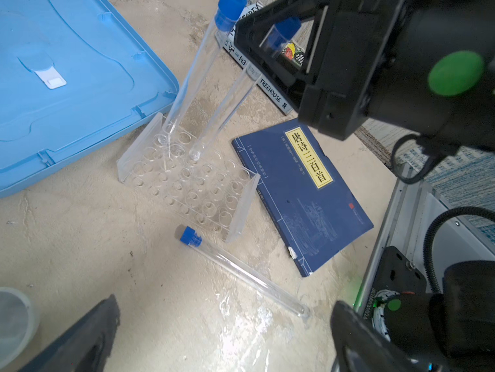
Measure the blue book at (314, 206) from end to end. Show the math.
Real size ≈ 18.3 cm
Endpoints: (271, 127), (338, 251)
Size in pixels = √((338 − 271)² + (251 − 127)²) = 141 px
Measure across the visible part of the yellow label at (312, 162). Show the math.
Real size ≈ 9.2 cm
Endpoints: (291, 129), (326, 184)
Size in pixels = √((326 − 291)² + (184 − 129)²) = 65 px
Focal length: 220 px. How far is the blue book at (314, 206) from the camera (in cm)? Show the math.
Depth = focal length × real size ÷ size in pixels = 220 × 18.3 ÷ 141 = 28.6 cm
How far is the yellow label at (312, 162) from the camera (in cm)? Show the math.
Depth = focal length × real size ÷ size in pixels = 220 × 9.2 ÷ 65 = 31.1 cm
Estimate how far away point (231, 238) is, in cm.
24.1
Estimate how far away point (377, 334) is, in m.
0.07
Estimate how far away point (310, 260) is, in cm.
26.2
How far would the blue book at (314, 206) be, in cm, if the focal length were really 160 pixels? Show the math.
Depth = focal length × real size ÷ size in pixels = 160 × 18.3 ÷ 141 = 20.8 cm
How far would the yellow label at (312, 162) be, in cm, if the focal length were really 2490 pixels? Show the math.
Depth = focal length × real size ÷ size in pixels = 2490 × 9.2 ÷ 65 = 352.4 cm
